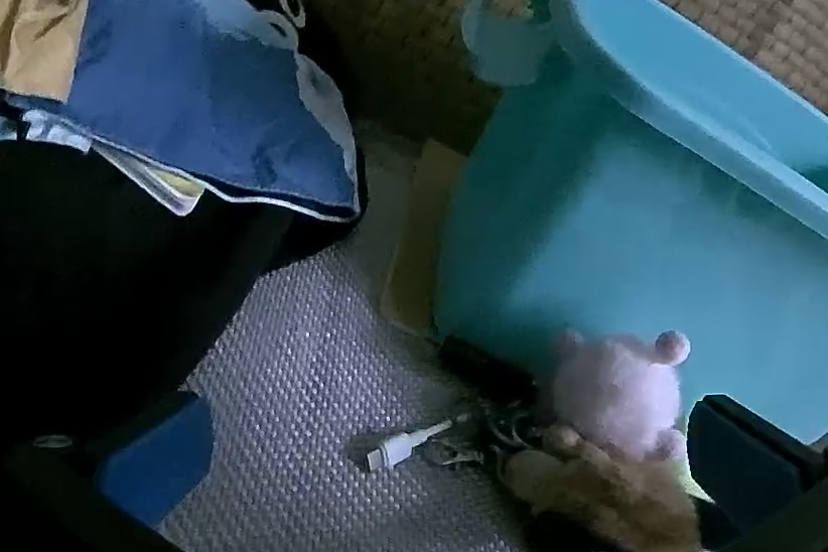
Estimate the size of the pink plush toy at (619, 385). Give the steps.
True size ≈ 4.5 cm
Endpoints: (618, 454), (620, 334)
Size in the image = √((620 − 618)² + (454 − 334)²) = 120 px
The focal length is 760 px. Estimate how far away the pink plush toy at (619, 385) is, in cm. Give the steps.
Depth = focal length × true size / size in the image = 760 × 4.5 / 120 = 28.5 cm
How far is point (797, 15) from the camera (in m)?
0.481
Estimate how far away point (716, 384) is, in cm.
32.5
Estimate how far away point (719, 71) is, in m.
0.402
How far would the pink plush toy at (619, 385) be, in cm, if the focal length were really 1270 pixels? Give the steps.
Depth = focal length × true size / size in the image = 1270 × 4.5 / 120 = 47.6 cm
